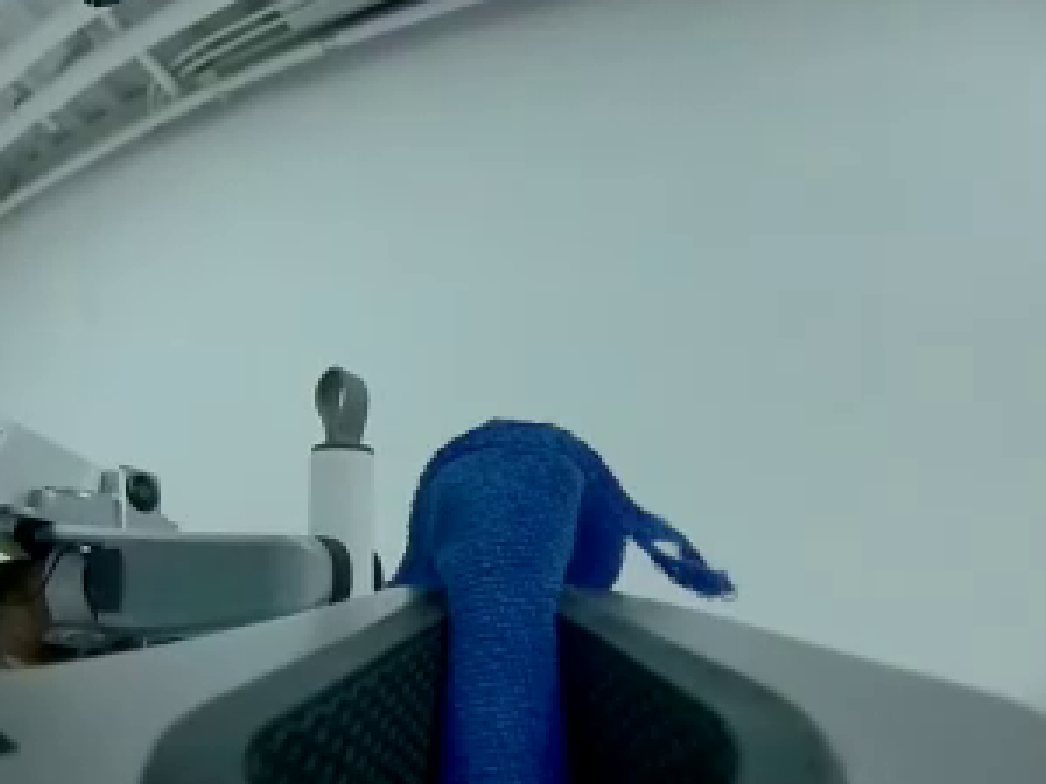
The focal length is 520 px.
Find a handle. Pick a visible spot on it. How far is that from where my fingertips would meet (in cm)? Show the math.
Where the fingertips would meet: at (485, 581), depth ≈ 10.7 cm
Handle: at (341, 488), depth ≈ 16.8 cm
Forward = object depth − fingertip depth = 16.8 − 10.7 = 6.1 cm
Right of the fingertips ≈ -5.2 cm
Down from the fingertips ≈ -0.1 cm
Straight-line distance = √(forward² + right² + down²) = √(6.1² + (-5.2)² + (-0.1)²) = 8.0 cm
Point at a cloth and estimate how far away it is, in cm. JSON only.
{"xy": [498, 624], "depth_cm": 9.3}
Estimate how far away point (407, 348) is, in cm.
101.5
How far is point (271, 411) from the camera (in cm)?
103.2
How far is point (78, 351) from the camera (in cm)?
127.7
